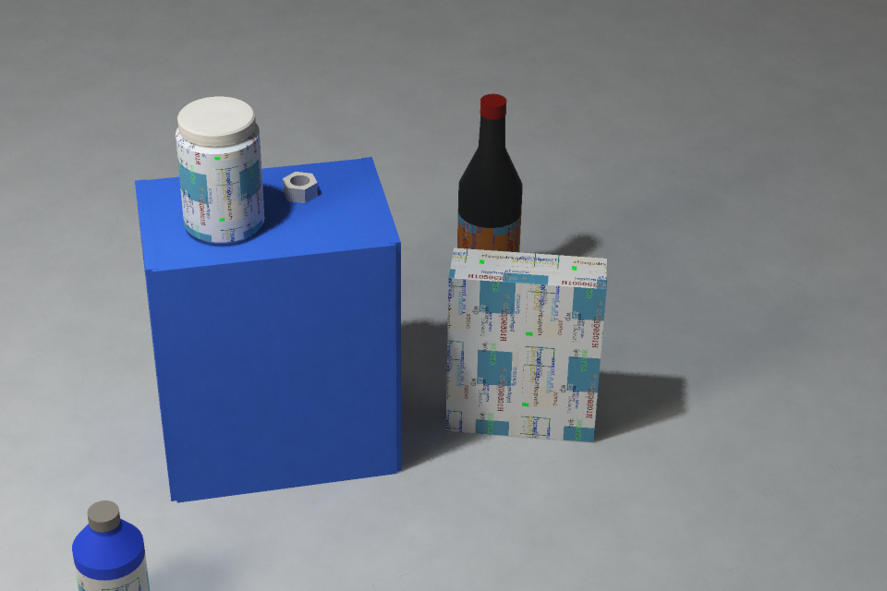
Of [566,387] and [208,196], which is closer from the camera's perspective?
[208,196]

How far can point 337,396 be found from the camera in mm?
1800

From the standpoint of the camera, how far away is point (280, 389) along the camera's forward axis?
177.8 centimetres

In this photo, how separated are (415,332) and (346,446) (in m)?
0.281

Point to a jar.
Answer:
(220,170)

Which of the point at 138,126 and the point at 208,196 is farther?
the point at 138,126

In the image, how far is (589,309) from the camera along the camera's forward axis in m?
1.820

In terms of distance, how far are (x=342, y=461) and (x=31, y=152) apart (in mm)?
830

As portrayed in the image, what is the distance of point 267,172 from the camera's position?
71.21 inches

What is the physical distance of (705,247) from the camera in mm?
2248

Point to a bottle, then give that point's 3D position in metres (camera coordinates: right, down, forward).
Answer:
[109,552], at (-0.318, 0.245, 1.621)

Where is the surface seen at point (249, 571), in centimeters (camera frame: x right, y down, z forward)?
(-20.0, 28.5, 175.9)

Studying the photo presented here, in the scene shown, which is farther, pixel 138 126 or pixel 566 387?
pixel 138 126

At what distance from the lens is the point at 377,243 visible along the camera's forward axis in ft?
5.589

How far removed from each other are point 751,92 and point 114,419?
114.8 cm

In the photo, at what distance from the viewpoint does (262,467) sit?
1836 mm

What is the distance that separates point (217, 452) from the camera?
5.939ft

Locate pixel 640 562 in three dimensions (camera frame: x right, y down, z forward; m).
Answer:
(0.206, 0.279, 1.776)

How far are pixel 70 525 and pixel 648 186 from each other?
0.964 m
